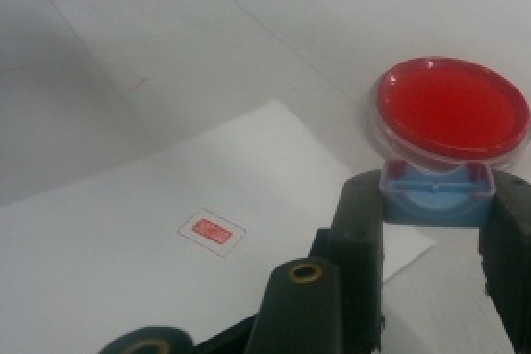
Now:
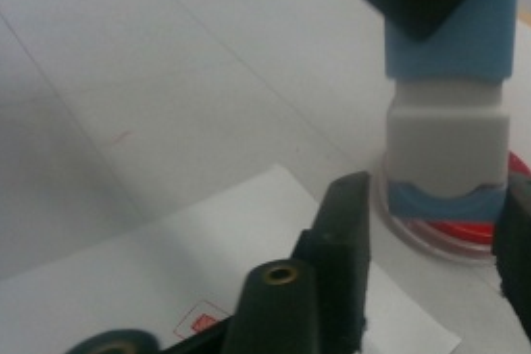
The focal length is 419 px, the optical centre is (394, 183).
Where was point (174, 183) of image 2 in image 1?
[183, 118]
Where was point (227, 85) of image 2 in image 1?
[235, 36]
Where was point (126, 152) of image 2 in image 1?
[143, 95]
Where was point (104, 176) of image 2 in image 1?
[125, 114]
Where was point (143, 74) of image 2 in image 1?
[160, 30]
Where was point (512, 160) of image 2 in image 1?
[504, 85]
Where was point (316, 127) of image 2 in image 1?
[314, 68]
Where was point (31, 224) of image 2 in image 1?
[66, 152]
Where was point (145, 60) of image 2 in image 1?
[162, 19]
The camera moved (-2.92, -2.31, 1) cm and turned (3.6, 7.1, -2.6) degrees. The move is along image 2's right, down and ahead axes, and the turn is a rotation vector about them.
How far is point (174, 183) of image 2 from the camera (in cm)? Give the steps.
Match in image 1: (183, 118)
Lens distortion: small
With the camera's turn undone = (183, 118) rotated by (-3.6, -7.1, 2.6) degrees = (118, 130)
Disparity in x = 118 - 174 = -56 px
Pixels from centre = 118 - 394 = -276 px
Depth = (focal length * move right - pixels from centre * move ahead) / disparity = (419 * (-2.92) - (-276) * 1) / (-56) = (-1223.48 - (-276)) / (-56) = -947.48 / (-56) = 16.9 cm
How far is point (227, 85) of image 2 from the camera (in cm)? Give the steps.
Match in image 1: (235, 36)
Lens distortion: small
With the camera's turn undone = (235, 36) rotated by (-3.6, -7.1, 2.6) degrees = (183, 49)
Disparity in x = 183 - 227 = -44 px
Pixels from centre = 183 - 394 = -211 px
Depth = (focal length * move right - pixels from centre * move ahead) / disparity = (419 * (-2.92) - (-211) * 1) / (-44) = (-1223.48 - (-211)) / (-44) = -1012.48 / (-44) = 23.0 cm
